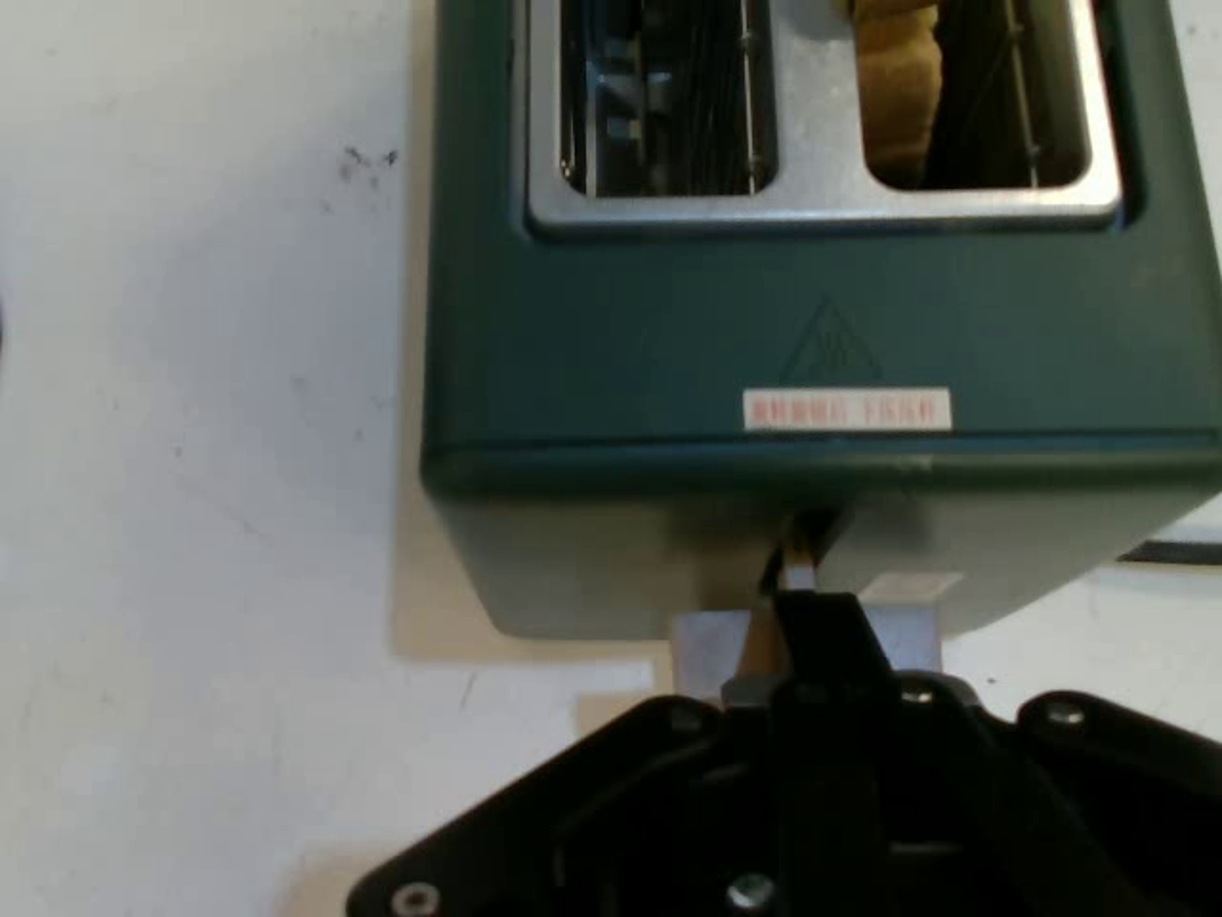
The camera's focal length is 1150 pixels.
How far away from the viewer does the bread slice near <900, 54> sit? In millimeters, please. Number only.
191
